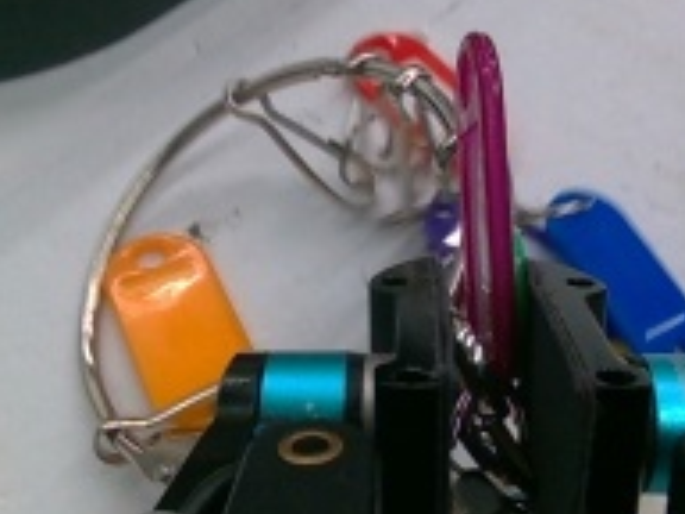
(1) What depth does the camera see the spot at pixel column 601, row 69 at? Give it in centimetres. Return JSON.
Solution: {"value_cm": 19.7}
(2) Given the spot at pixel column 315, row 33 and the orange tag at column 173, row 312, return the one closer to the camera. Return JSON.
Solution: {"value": "orange tag at column 173, row 312"}
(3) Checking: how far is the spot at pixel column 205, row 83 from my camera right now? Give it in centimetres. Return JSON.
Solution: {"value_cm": 19.9}
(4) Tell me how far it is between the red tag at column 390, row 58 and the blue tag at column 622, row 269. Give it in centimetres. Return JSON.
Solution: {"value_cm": 7.5}
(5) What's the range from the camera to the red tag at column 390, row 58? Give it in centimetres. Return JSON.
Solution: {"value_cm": 18.7}
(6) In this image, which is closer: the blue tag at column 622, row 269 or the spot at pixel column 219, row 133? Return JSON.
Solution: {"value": "blue tag at column 622, row 269"}
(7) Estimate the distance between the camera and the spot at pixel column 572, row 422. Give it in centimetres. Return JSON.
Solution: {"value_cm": 8.0}
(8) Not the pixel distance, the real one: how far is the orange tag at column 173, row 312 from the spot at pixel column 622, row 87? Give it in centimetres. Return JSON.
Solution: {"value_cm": 12.3}
